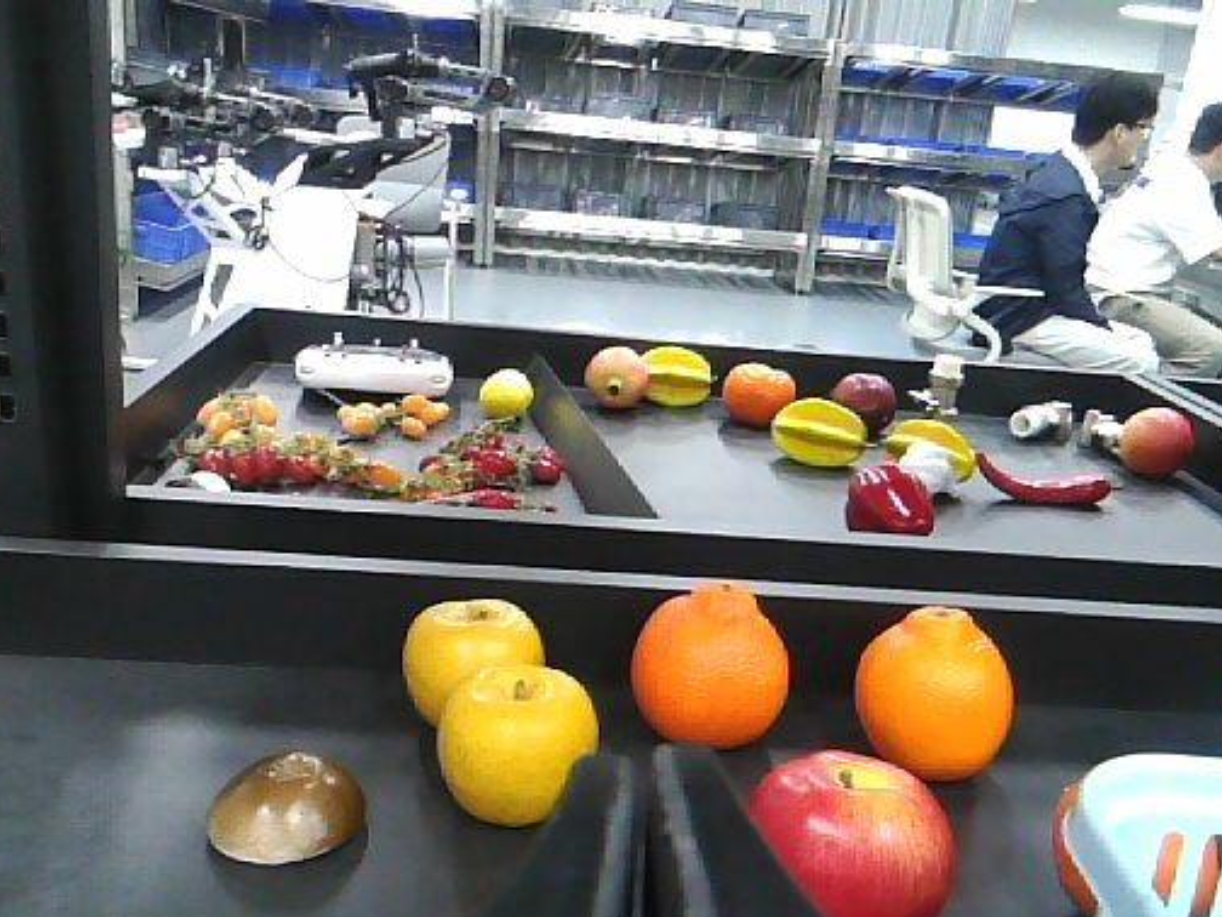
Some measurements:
Looking at a see-through print of this image from the printed side, is the pinkish-red apple located at (614, 374) to the left or right of the dark red apple located at (857, 830)?
A. right
B. left
Answer:
B
Suppose the robot is aiming for the dark red apple located at (857, 830) but is positioned above the pinkish-red apple located at (614, 374) by mistake. To fix this, should it move right or left?
A. right
B. left
Answer:
A
